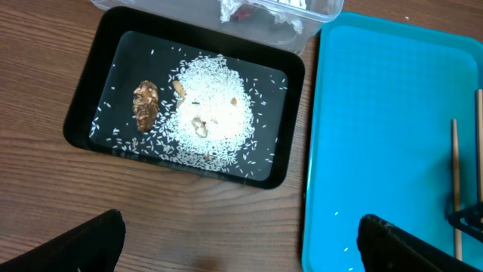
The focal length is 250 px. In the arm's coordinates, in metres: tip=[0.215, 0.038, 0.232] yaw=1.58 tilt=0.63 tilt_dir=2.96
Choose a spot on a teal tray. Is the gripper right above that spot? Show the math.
Teal tray: at (400, 74)
Going straight down, the gripper lands at: (216, 190)
Gap right in the image ≈ 0.290 m
Gap up in the image ≈ 0.185 m
Image right, in the arm's axes = (cos(yaw), sin(yaw)) = (cos(1.58), sin(1.58)) = (-0.009, 1.000)
Image up, in the arm's axes = (-sin(yaw), cos(yaw)) = (-1.000, -0.009)
Move = gap right * image right + gap up * image up = 0.290 * (-0.009, 1.000) + 0.185 * (-1.000, -0.009) = (-0.188, 0.288) m
New position = tip + move = (0.215, 0.038) + (-0.188, 0.288) = (0.027, 0.326) m
Length of the move = sqrt((-0.188)^2 + 0.288^2) = 0.344 m
Lined up (within 0.02 m)? 0.344 >= 0.02, so no
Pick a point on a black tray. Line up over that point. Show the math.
Black tray: at (131, 29)
Going straight down, the gripper lands at: (216, 190)
Gap right in the image ≈ -0.125 m
Gap up in the image ≈ 0.219 m
Image right, in the arm's axes = (cos(yaw), sin(yaw)) = (cos(1.58), sin(1.58)) = (-0.009, 1.000)
Image up, in the arm's axes = (-sin(yaw), cos(yaw)) = (-1.000, -0.009)
Move = gap right * image right + gap up * image up = -0.125 * (-0.009, 1.000) + 0.219 * (-1.000, -0.009) = (-0.218, -0.127) m
New position = tip + move = (0.215, 0.038) + (-0.218, -0.127) = (-0.003, -0.089) m
Length of the move = sqrt((-0.218)^2 + (-0.127)^2) = 0.252 m
Lined up before moving (within 0.02 m)? 0.252 >= 0.02, so no
